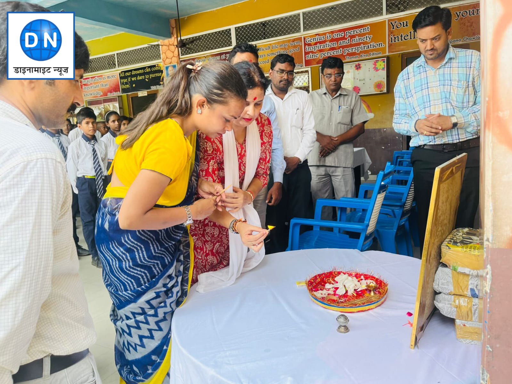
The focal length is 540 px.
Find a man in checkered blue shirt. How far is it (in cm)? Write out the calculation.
Pixel: (440, 112)
Edges: (434, 5), (458, 227)
Size in pixels = sqrt((458 - 434)^2 + (227 - 5)^2) = 223 px
Actual size ≈ 110.7 cm
Depth = focal length * actual size / size in pixels = 540 * 110.7 / 223 = 268.1 cm
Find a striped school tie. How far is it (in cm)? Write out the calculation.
Pixel: (97, 170)
Edges: (93, 140), (102, 198)
Size in pixels = sqrt((102 - 93)^2 + (198 - 140)^2) = 59 px
Actual size ≈ 50.9 cm
Depth = focal length * actual size / size in pixels = 540 * 50.9 / 59 = 465.9 cm
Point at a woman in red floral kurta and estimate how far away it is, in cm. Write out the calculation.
Pixel: (214, 172)
Edges: (196, 281), (262, 74)
Size in pixels = sqrt((262 - 196)^2 + (281 - 74)^2) = 217 px
Actual size ≈ 89.0 cm
Depth = focal length * actual size / size in pixels = 540 * 89.0 / 217 = 221.5 cm
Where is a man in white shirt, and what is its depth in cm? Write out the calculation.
Pixel: (293, 150)
Edges: (283, 250), (291, 57)
Size in pixels = sqrt((291 - 283)^2 + (250 - 57)^2) = 193 px
Actual size ≈ 125.4 cm
Depth = focal length * actual size / size in pixels = 540 * 125.4 / 193 = 350.9 cm
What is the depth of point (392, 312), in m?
1.815
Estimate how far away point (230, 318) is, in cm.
183.9
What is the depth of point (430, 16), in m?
2.621
